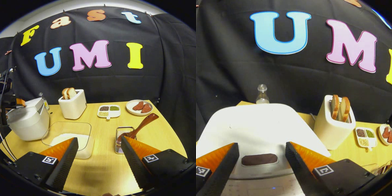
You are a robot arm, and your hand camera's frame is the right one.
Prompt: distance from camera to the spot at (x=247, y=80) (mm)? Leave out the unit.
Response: 554

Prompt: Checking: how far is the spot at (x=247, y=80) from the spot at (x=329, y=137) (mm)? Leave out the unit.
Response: 527

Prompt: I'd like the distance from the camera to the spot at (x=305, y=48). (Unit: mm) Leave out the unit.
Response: 497

